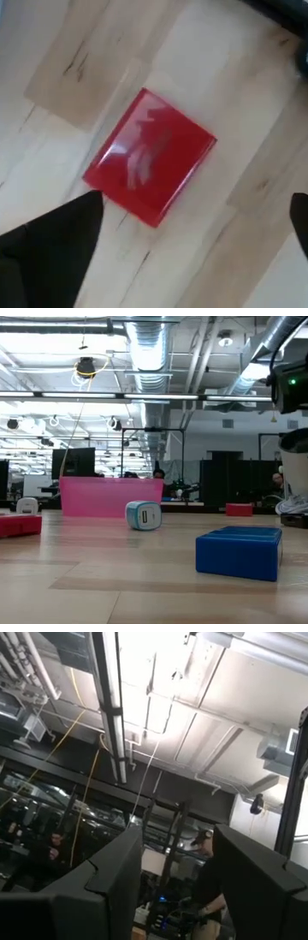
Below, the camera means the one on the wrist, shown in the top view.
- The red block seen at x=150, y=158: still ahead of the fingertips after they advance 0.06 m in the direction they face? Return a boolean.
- false
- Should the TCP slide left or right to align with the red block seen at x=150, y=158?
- left
